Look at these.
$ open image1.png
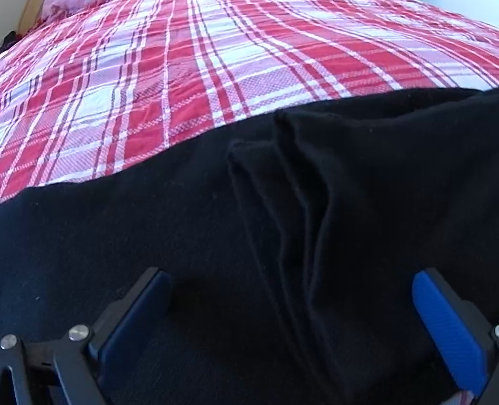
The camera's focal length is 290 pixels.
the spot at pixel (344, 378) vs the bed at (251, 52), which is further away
The bed at (251, 52).
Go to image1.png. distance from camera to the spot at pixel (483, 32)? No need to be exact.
35 cm.
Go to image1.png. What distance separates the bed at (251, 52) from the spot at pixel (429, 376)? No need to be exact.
28 cm.
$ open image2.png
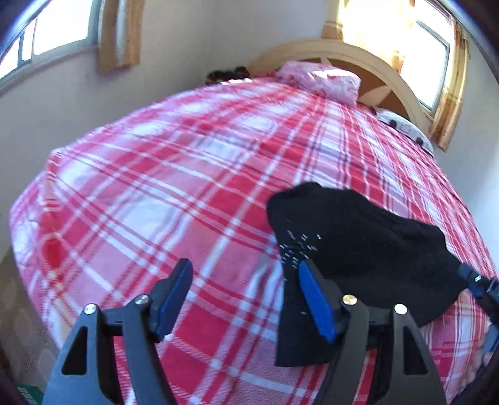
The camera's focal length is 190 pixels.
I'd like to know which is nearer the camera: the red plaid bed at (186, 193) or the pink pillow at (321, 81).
The red plaid bed.
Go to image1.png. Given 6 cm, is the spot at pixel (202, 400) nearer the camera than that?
No.
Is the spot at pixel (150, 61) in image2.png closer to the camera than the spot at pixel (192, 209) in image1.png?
No.
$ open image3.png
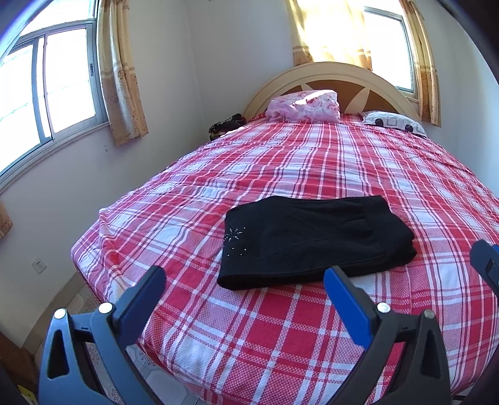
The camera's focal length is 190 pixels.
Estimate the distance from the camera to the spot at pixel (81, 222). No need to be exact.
92 cm.
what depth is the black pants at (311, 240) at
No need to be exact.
24 cm.
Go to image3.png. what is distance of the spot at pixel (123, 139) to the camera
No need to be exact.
106 cm.
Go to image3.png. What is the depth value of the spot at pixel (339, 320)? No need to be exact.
17 cm.
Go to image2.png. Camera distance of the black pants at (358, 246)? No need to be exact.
15 cm.
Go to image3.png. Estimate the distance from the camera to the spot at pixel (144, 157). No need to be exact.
133 cm.
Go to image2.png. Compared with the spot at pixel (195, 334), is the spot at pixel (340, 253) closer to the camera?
No.
